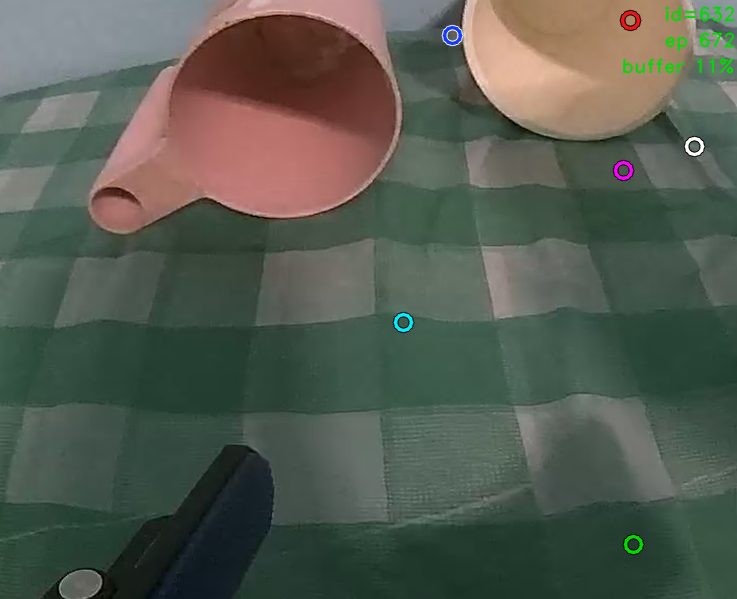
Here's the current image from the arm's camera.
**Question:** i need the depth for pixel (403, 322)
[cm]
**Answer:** 18.2cm

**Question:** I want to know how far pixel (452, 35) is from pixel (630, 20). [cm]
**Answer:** 10.5cm

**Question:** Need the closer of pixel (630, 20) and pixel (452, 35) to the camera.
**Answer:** Pixel (630, 20)

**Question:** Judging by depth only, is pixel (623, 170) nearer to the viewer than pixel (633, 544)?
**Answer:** No

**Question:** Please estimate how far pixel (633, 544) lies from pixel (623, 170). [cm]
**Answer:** 14.7cm

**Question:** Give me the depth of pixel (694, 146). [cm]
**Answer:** 23.7cm

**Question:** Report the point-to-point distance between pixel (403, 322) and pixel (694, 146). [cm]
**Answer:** 15.3cm

